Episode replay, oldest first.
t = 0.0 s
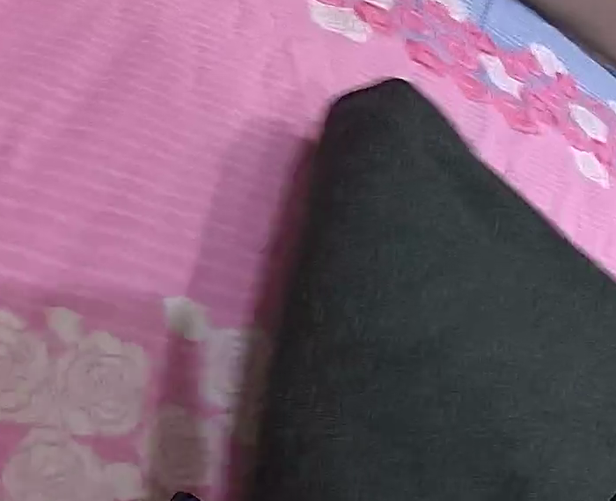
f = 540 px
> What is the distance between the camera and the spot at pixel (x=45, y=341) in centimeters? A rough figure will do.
12 centimeters.
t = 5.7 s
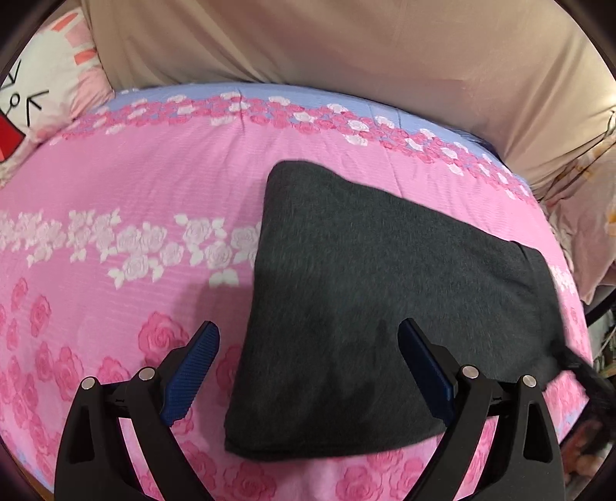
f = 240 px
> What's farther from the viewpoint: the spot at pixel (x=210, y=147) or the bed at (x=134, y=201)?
The spot at pixel (x=210, y=147).
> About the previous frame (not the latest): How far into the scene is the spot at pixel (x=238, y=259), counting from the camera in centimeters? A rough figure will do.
16 centimeters.
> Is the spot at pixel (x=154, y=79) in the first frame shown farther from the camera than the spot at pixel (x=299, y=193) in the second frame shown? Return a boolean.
True
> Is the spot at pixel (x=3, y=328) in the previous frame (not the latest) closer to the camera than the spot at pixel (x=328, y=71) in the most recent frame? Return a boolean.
True
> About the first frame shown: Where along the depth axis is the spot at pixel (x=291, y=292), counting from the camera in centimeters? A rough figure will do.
15 centimeters.
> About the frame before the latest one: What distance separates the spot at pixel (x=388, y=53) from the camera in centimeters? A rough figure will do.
27 centimeters.
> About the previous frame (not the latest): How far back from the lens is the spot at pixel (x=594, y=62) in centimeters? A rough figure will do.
44 centimeters.
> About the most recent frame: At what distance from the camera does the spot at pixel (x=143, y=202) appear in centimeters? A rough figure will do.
18 centimeters.
